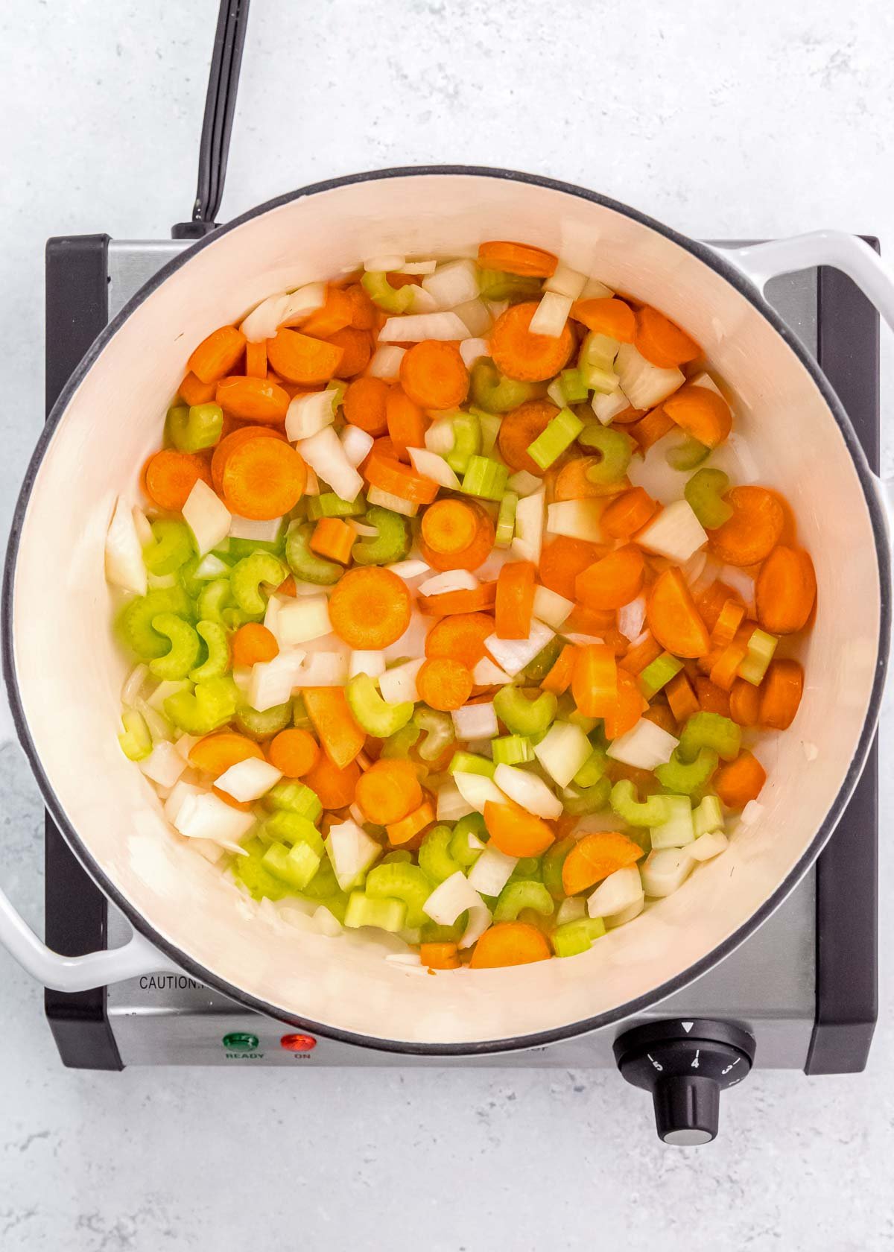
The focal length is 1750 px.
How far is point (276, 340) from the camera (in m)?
0.553
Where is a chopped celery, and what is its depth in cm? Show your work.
Location: (203, 706)
Edges: (168, 719), (238, 692)
Span in pixels = sqrt((238 - 168)^2 + (719 - 692)^2) = 75 px
Physical span: about 2.4 cm
Distance = focal length * physical span / span in pixels = 1750 * 2.4 / 75 = 56.0 cm
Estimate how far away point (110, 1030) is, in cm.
55.7
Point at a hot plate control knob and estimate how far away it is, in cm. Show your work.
Location: (685, 1072)
Edges: (665, 1021), (710, 1139)
Span in pixels = sqrt((710 - 665)^2 + (1139 - 1021)^2) = 126 px
Physical span: about 3.9 cm
Distance = focal length * physical span / span in pixels = 1750 * 3.9 / 126 = 54.2 cm
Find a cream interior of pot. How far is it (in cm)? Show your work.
Location: (95, 662)
Edges: (20, 675), (872, 543)
Span in pixels = sqrt((872 - 20)^2 + (675 - 543)^2) = 862 px
Physical span: about 25.7 cm
Distance = focal length * physical span / span in pixels = 1750 * 25.7 / 862 = 52.2 cm
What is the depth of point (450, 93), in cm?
61.0
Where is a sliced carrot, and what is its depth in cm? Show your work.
Location: (785, 590)
Edges: (779, 633), (792, 547)
Span in pixels = sqrt((792 - 779)^2 + (633 - 547)^2) = 87 px
Physical span: about 2.7 cm
Distance = focal length * physical span / span in pixels = 1750 * 2.7 / 87 = 54.3 cm
